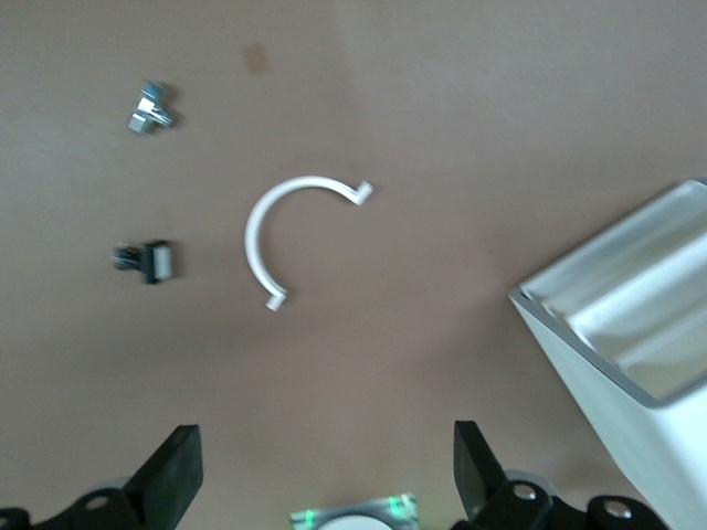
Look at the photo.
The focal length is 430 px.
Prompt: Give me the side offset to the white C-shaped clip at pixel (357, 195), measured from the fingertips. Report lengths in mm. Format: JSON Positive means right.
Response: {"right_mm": 10}

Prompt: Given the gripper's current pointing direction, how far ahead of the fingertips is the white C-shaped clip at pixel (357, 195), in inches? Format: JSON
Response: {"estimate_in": 14.3}

